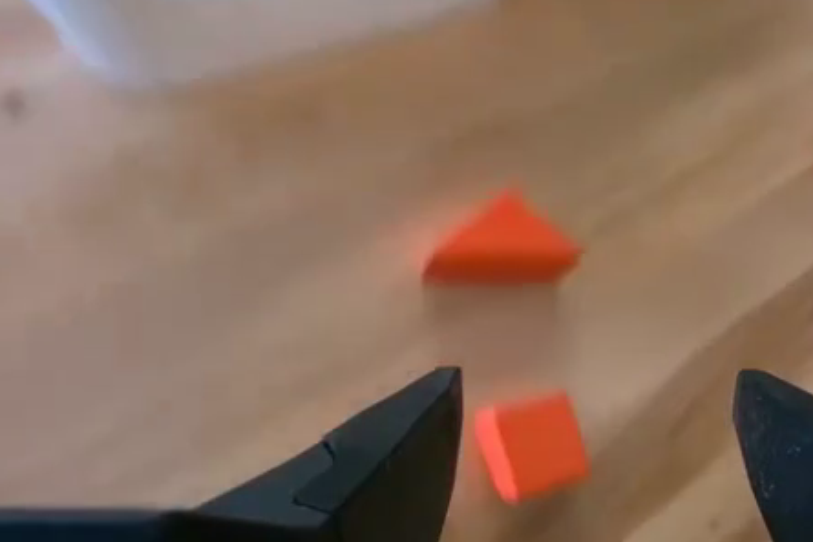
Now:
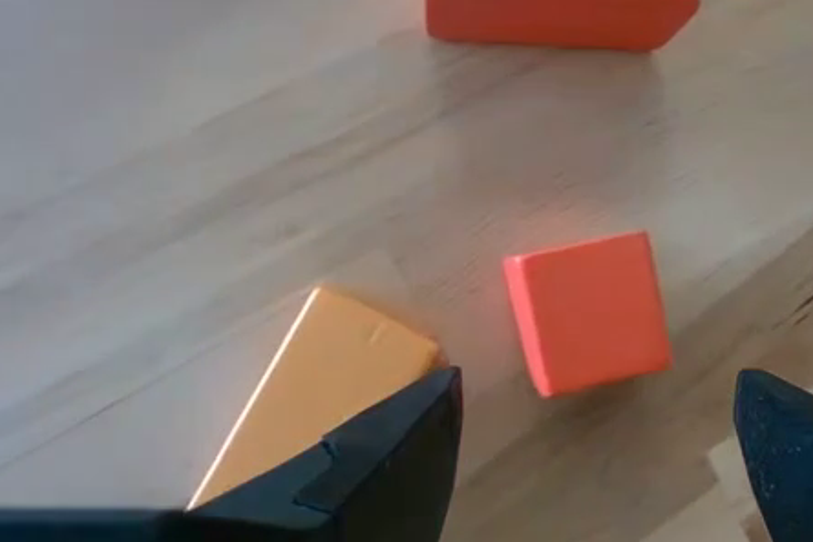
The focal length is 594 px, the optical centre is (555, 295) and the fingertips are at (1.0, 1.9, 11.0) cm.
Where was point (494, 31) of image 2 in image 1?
[466, 279]
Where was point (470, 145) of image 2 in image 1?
[452, 345]
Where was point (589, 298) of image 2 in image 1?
[535, 432]
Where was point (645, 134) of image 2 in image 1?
[557, 331]
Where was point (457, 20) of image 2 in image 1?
[445, 274]
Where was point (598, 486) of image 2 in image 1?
out of view
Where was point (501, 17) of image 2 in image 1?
[471, 271]
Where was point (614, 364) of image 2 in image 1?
[555, 474]
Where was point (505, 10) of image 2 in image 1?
[474, 268]
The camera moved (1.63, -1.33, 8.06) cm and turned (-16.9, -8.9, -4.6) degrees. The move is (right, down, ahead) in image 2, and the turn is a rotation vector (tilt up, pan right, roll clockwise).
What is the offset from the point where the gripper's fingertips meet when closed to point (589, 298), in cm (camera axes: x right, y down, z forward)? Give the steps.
Match in image 1: (535, 432)
Lens distortion: small
With the camera's turn undone = (535, 432) rotated by (16.9, 8.9, 4.6) degrees = (624, 256)
Parallax in y = 256 − 298 = -42 px
Pixels from centre = 256 − 295 = -39 px
Depth = (focal length × move down − pixels from centre × move ahead) ÷ parallax = (594 × (-1.33) − (-39) × 8.06) ÷ (-42) = (-790.02 − (-314.34)) ÷ (-42) = -475.68 ÷ (-42) = 11.3 cm
Right of the camera = (x − centre x) × depth ÷ focal length = (589 − 555) × 11.3 ÷ 594 = 0.6 cm
Down from the camera = (y − centre y) × depth ÷ focal length = (298 − 295) × 11.3 ÷ 594 = 0.1 cm
Offset = (right, down, depth) − fingertips = (0.6, 0.1, 11.3) − (1.0, 1.9, 11.0) = (-0.4, -1.8, 0.3) cm
Would closing now pinch that exact spot? maybe
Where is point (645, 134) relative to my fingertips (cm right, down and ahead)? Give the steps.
Match in image 1: (557, 331)
Lens distortion: small
With the camera's turn undone = (557, 331) rotated by (16.9, 8.9, 4.6) degrees = (656, 156)
Parallax in y = 156 − 134 = 22 px
Pixels from centre = 156 − 295 = -139 px
Depth = (focal length × move down − pixels from centre × move ahead) ÷ parallax = (594 × (-1.33) − (-139) × 8.06) ÷ 22 = (-790.02 − (-1120.34)) ÷ 22 = 330.32 ÷ 22 = 15.0 cm
Right of the camera = (x − centre x) × depth ÷ focal length = (645 − 555) × 15.0 ÷ 594 = 2.3 cm
Down from the camera = (y − centre y) × depth ÷ focal length = (134 − 295) × 15.0 ÷ 594 = -4.1 cm
Offset = (right, down, depth) − fingertips = (2.3, -4.1, 15.0) − (1.0, 1.9, 11.0) = (1.3, -6.0, 4.0) cm
Would closing now pinch that exact spot? no
